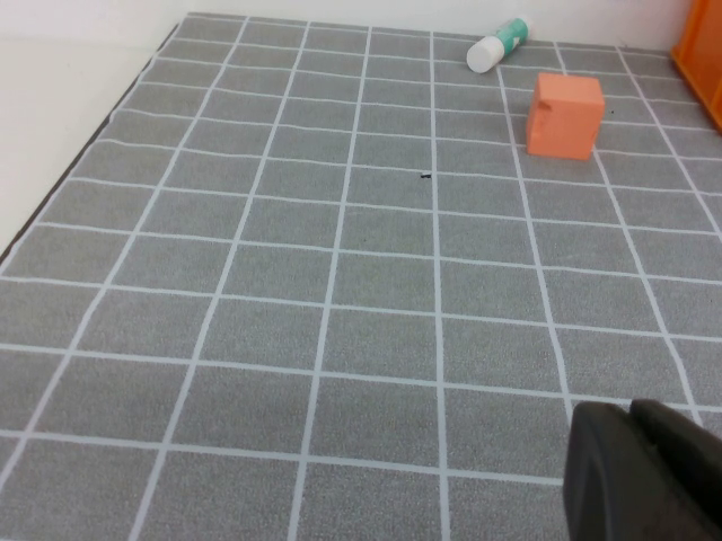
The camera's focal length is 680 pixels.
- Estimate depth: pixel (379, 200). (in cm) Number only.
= 37.6
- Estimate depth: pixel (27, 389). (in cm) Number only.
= 26.2
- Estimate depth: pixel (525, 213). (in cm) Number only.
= 37.3
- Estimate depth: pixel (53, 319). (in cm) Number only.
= 29.2
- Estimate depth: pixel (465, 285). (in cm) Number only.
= 32.1
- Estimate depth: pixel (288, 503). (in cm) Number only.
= 22.9
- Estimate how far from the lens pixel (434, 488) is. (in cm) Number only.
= 23.5
